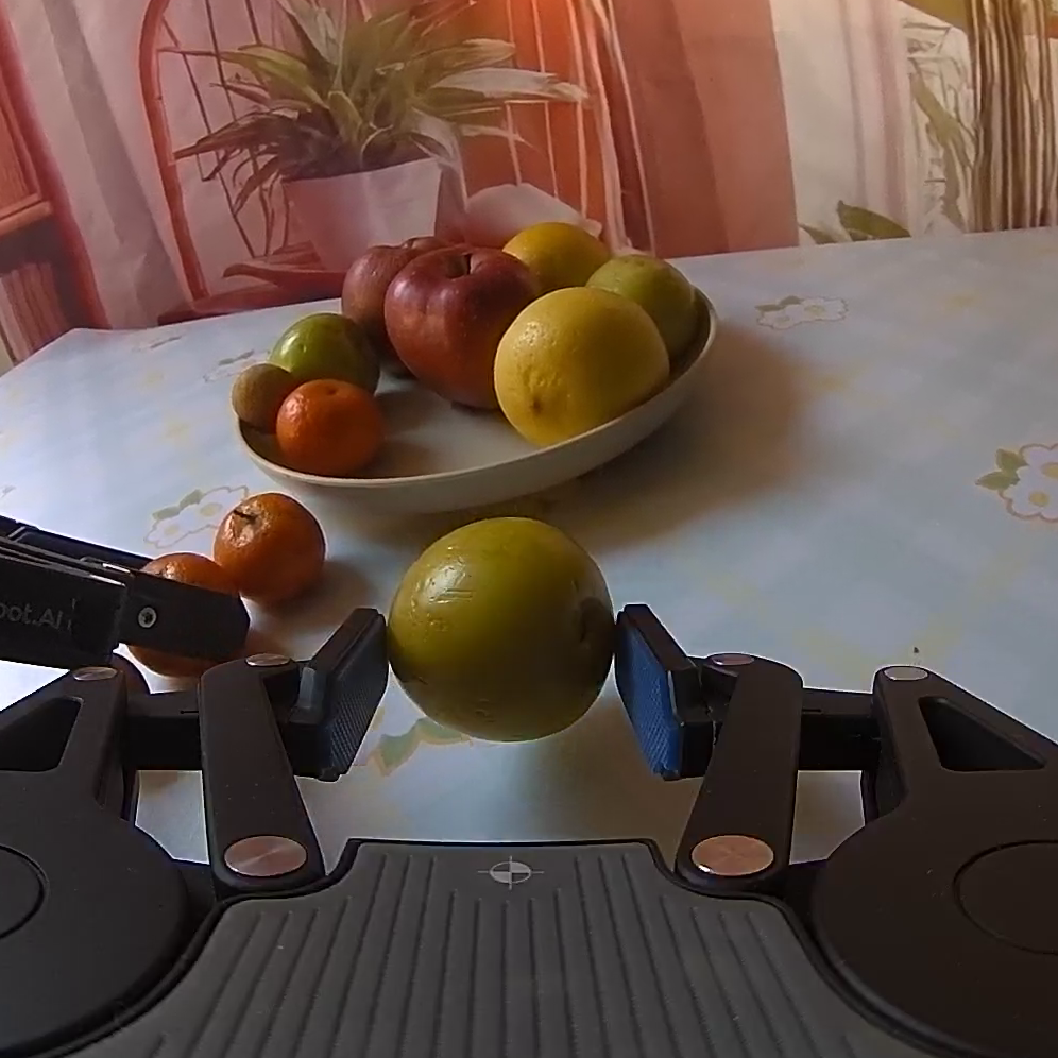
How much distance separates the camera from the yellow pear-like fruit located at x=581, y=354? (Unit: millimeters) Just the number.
242

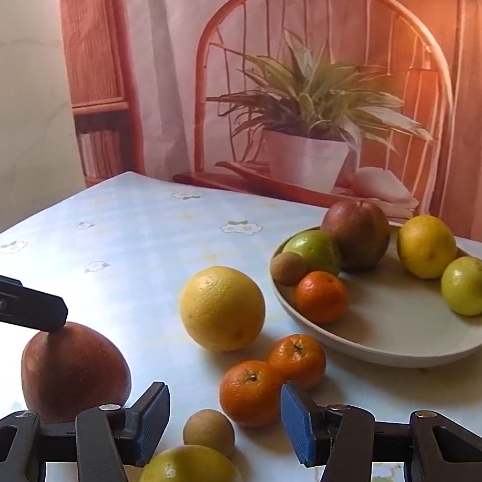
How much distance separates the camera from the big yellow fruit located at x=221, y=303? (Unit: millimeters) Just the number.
239

